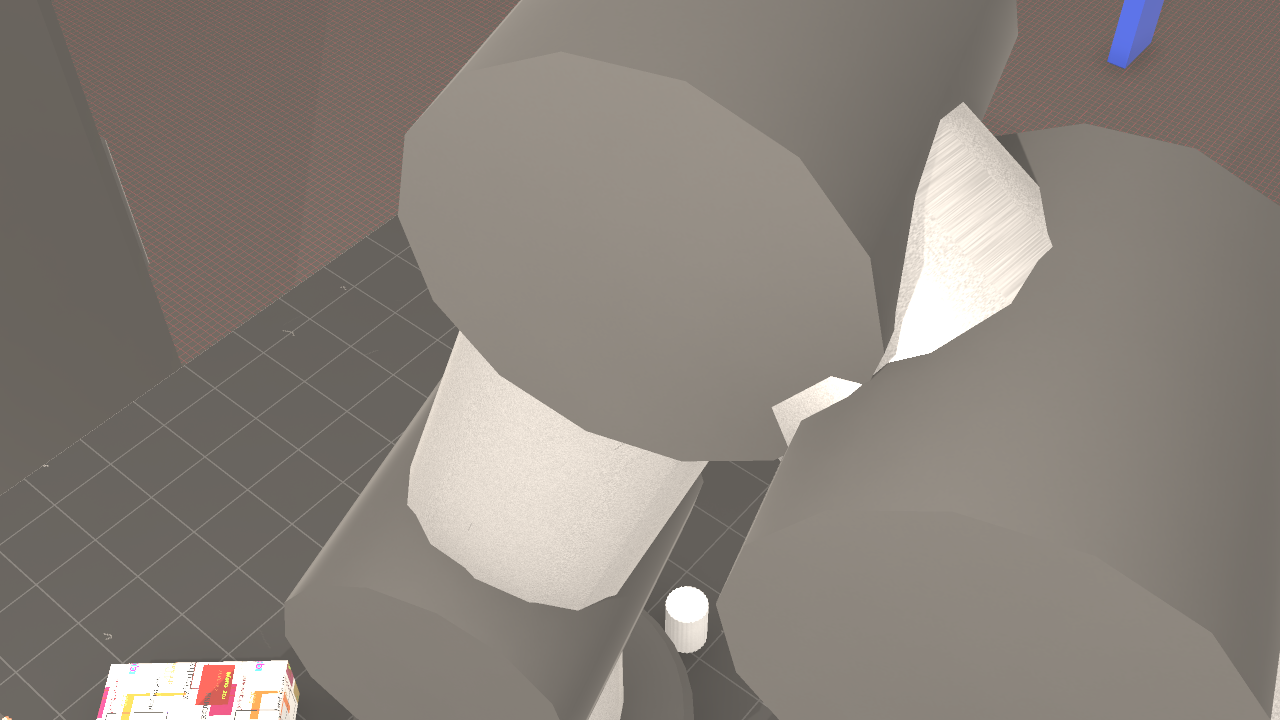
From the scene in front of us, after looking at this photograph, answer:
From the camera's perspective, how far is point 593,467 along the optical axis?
35.4cm

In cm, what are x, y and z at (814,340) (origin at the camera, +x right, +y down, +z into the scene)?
(3.3, -0.4, 26.4)

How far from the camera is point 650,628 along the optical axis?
575 millimetres

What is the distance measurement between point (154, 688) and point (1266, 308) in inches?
17.84

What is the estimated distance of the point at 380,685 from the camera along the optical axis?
45.3 cm

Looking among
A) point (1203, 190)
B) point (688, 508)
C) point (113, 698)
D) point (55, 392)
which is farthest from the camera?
point (55, 392)

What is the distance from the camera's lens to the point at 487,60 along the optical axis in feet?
0.827

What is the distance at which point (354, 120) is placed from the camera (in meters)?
2.221

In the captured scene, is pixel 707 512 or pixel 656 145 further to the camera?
pixel 707 512

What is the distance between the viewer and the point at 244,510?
2.167 ft

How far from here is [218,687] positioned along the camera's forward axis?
1.856ft

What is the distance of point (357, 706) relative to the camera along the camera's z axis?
0.473 meters

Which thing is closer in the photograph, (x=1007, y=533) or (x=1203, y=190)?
(x=1007, y=533)

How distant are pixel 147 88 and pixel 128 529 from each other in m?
1.797

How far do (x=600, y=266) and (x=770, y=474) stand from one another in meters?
0.412

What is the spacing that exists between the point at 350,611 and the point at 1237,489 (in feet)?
0.879

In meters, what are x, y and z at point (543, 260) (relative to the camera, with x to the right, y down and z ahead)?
(-0.019, -0.020, 0.279)
